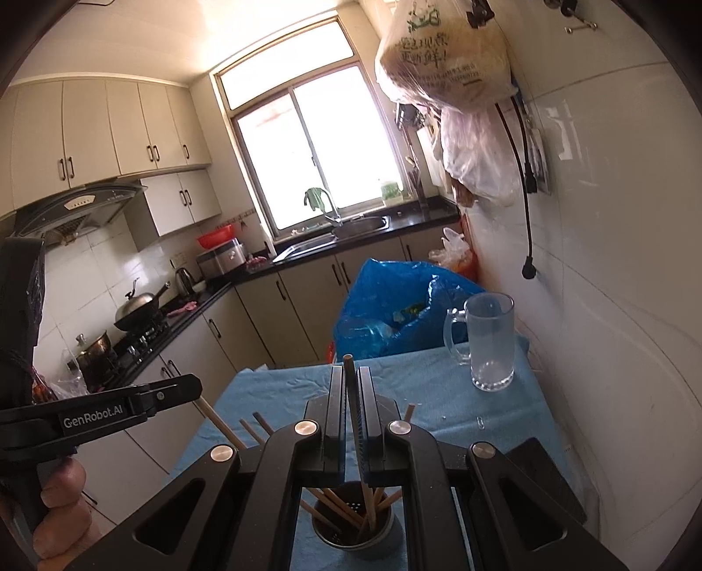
what is distance of the metal utensil holder seen at x=358, y=525 to the camera
Tell me briefly. -> 0.2 metres or so.
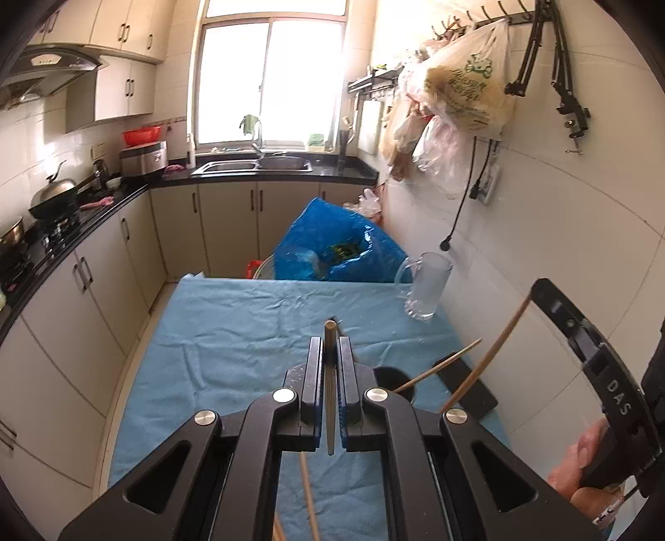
what is distance of the dark round holder seen at x=393, y=377 to the camera
Tell me briefly. -> 0.4 metres or so.
